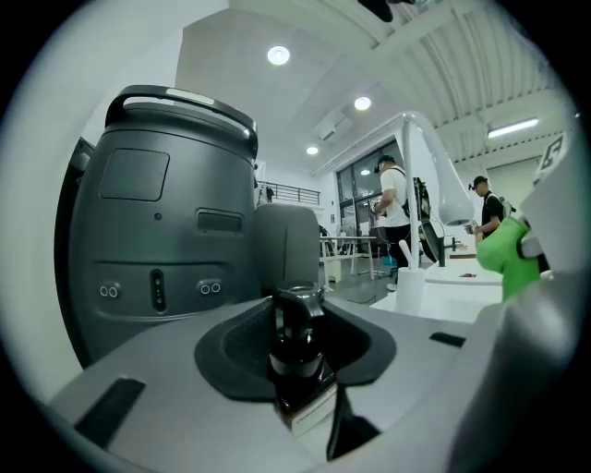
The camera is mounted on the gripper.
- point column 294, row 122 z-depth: 4059 millimeters
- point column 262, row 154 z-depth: 5469 millimeters
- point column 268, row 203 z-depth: 593 millimeters
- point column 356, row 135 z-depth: 4348 millimeters
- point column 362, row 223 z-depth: 5256 millimeters
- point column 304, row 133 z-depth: 4551 millimeters
